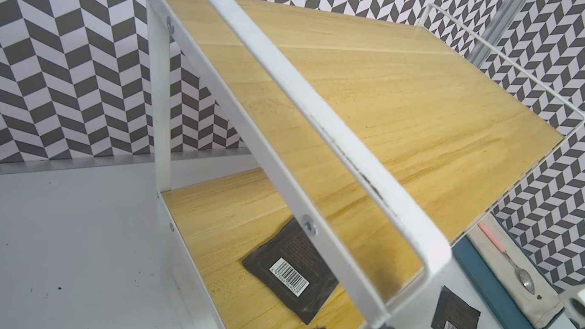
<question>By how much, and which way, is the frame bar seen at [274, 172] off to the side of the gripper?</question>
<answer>0.9 inches to the left.</answer>
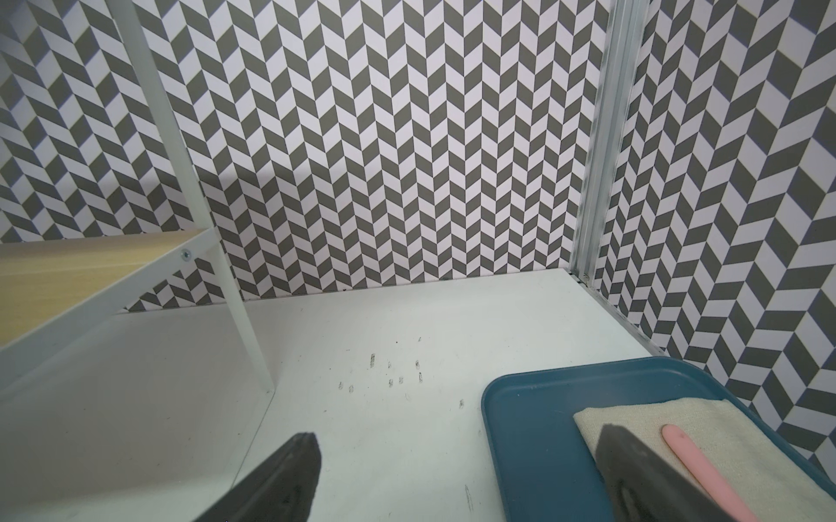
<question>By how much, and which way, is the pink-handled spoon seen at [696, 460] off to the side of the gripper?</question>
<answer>7.3 inches to the right.</answer>
